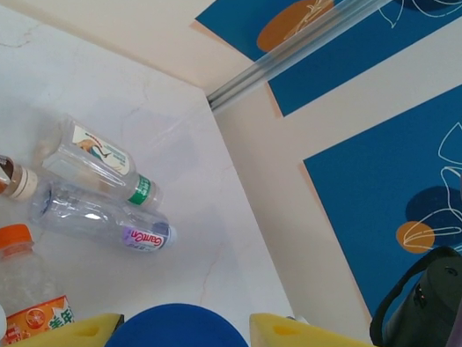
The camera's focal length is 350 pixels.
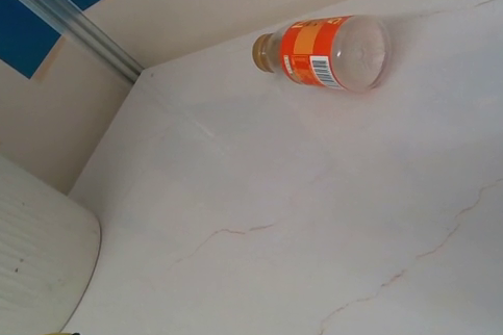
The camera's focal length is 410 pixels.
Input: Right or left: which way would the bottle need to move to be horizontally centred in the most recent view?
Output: Left.
